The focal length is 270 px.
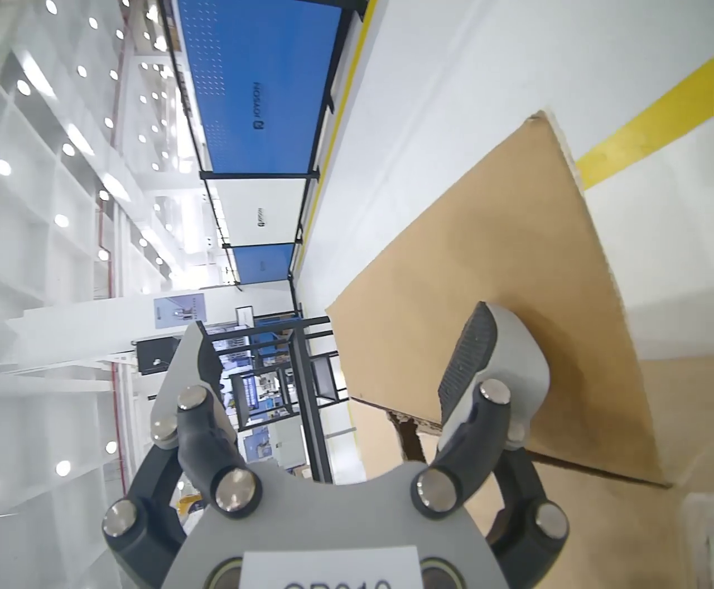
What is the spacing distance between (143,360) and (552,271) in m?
4.300

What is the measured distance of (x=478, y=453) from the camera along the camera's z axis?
6.2cm

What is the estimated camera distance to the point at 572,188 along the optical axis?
7.4cm

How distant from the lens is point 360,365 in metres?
0.272

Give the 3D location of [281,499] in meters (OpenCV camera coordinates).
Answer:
(-0.015, 0.045, 0.056)

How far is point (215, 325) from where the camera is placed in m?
3.499

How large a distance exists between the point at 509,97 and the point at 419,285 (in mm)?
1077

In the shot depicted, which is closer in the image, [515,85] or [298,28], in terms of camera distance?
[515,85]

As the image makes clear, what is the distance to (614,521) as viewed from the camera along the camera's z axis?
0.253 ft

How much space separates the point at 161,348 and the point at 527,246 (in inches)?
166.43

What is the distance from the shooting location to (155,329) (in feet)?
10.963

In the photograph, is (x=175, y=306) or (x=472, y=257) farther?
(x=175, y=306)

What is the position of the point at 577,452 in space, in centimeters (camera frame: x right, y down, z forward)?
(7.7, 5.6, 8.8)

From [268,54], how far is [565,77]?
175.3cm

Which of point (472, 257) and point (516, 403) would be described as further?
point (472, 257)

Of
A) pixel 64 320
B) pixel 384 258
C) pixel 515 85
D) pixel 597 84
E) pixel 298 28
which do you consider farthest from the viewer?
pixel 64 320

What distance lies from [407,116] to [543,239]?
162.5 centimetres

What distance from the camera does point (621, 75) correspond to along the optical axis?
567 millimetres

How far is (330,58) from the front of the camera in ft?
5.876

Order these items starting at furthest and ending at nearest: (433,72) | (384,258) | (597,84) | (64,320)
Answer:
(64,320) → (433,72) → (597,84) → (384,258)

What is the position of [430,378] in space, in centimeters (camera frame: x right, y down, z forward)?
(4.5, 5.2, 15.9)

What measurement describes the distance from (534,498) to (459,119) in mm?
1320

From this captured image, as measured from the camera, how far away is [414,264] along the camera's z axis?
0.148 m
